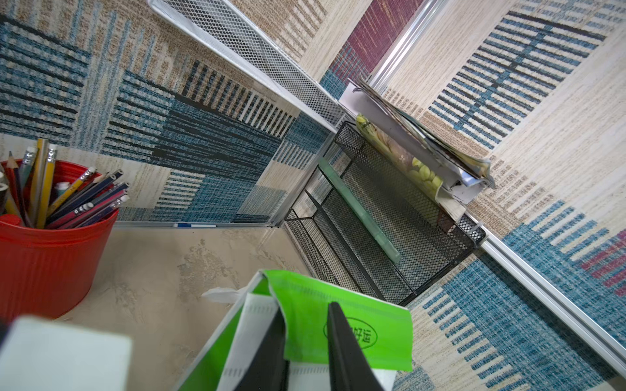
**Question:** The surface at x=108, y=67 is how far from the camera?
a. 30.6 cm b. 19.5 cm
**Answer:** a.

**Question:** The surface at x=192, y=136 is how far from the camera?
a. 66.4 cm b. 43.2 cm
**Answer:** b.

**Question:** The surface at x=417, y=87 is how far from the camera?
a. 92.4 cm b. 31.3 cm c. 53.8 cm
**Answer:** c.

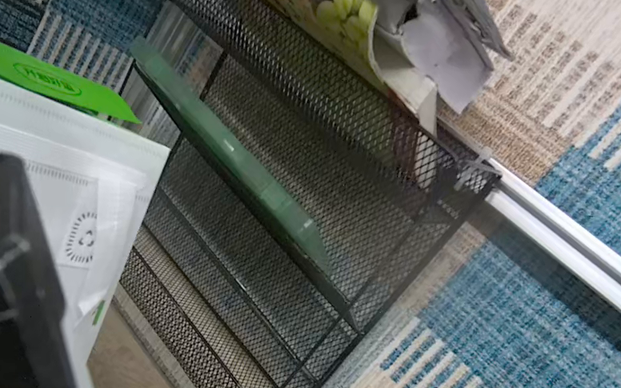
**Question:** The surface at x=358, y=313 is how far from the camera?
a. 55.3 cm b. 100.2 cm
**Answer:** a.

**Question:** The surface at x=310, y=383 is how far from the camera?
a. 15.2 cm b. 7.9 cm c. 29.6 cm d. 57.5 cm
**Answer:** d.

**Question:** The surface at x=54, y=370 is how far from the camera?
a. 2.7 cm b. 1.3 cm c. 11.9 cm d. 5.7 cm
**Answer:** d.

